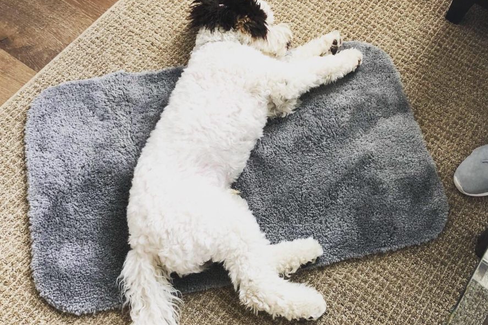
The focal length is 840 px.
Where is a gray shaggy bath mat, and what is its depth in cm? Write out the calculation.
Pixel: (282, 181)
Edge pixels: (28, 194), (431, 160)
Span in pixels = sqrt((431 - 28)^2 + (194 - 160)^2) = 404 px
True span: about 87.9 cm
Distance from the camera = focal length * true span / span in pixels = 840 * 87.9 / 404 = 182.8 cm
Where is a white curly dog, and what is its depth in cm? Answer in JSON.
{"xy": [205, 175], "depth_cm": 172.1}
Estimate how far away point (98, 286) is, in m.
1.74
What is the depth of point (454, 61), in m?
2.00
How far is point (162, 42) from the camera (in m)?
2.02
